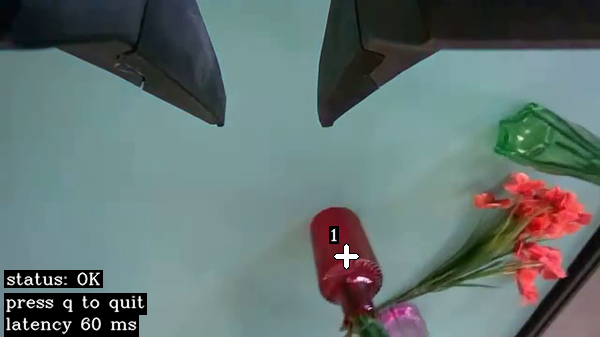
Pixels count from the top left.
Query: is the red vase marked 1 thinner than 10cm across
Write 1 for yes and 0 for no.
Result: 1
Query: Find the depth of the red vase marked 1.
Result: Close to 26.4cm.
